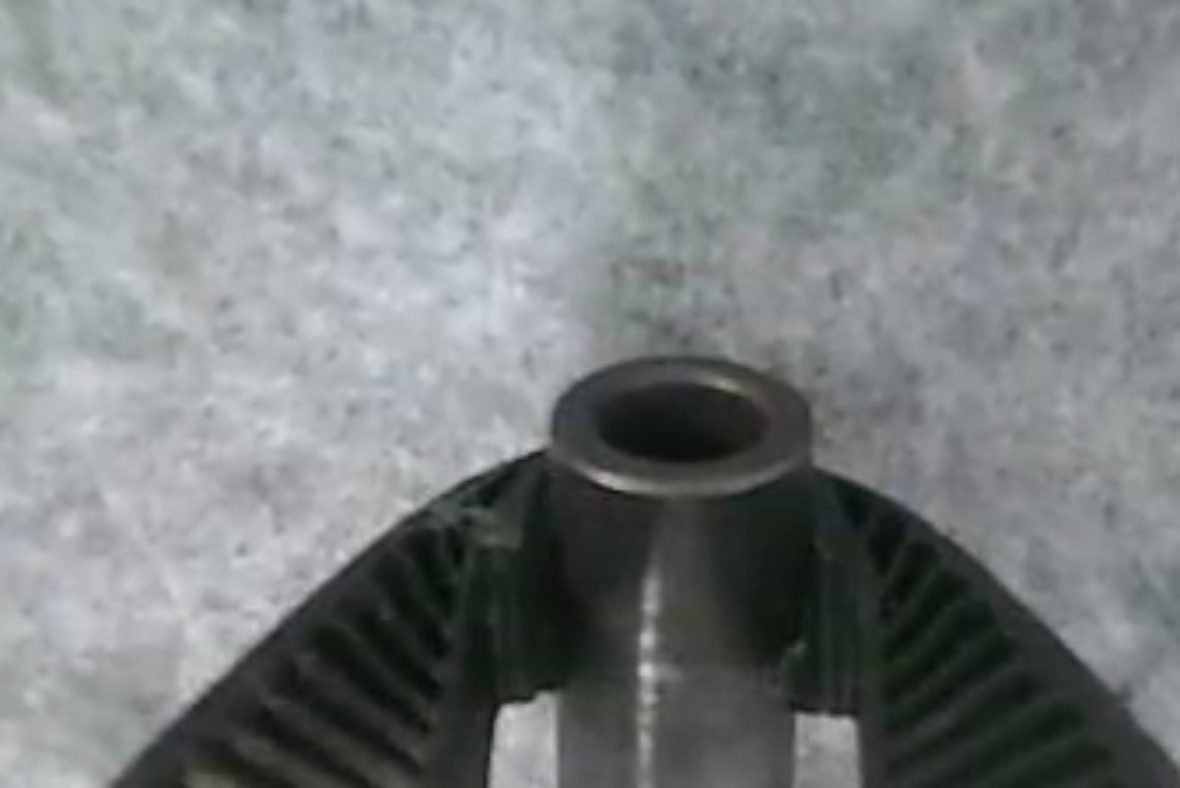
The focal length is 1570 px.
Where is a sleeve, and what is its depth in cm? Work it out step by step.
Pixel: (674, 660)
Edge pixels: (572, 619), (807, 619)
Span in pixels = 807 − 572 = 235 px
Real span ≈ 1.7 cm
Depth = focal length × real span / span in pixels = 1570 × 1.7 / 235 = 11.4 cm
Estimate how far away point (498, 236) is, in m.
0.128
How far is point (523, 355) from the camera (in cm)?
13.0
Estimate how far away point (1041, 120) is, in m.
0.127
